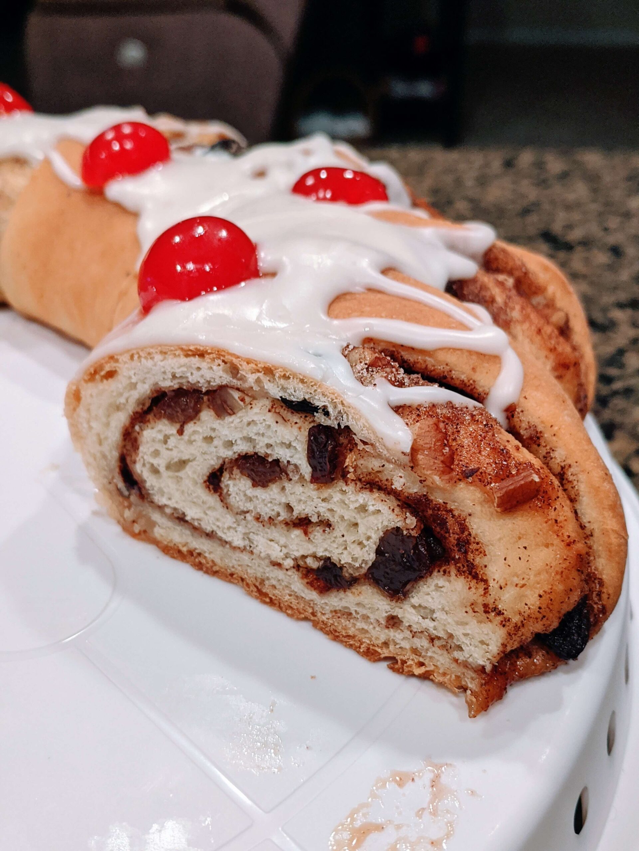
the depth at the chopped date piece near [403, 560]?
approx. 18.7 centimeters

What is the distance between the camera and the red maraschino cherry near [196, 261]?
approx. 19.2 centimeters

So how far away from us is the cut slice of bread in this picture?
approx. 19.1 centimeters

